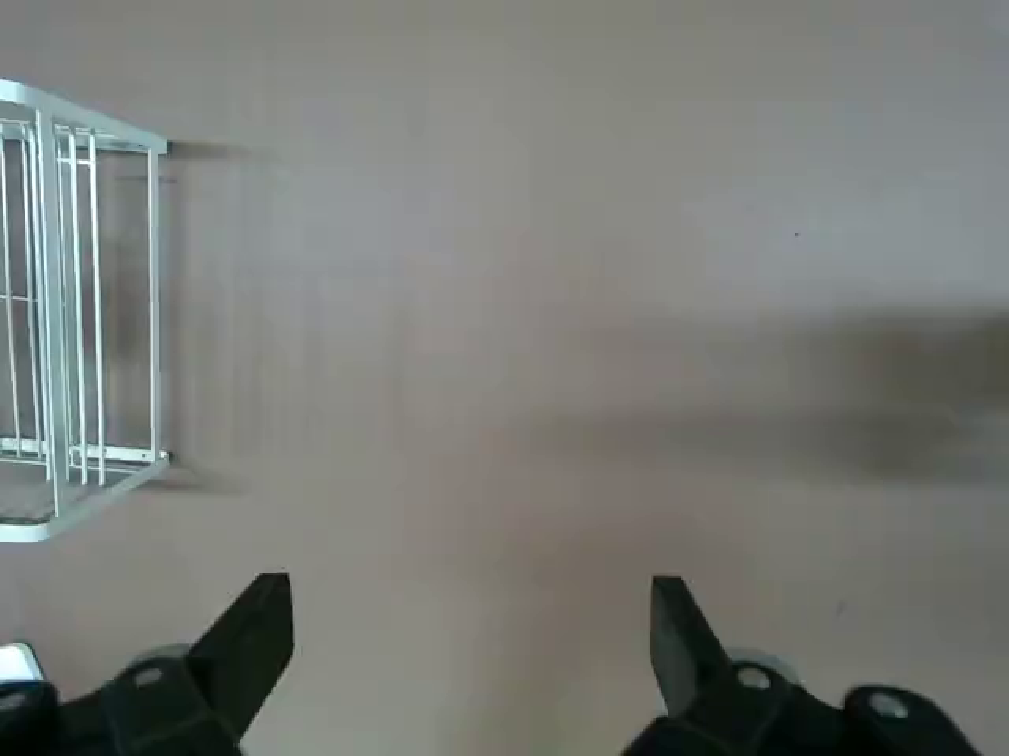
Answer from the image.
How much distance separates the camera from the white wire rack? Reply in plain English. I'd estimate 58.8 cm.
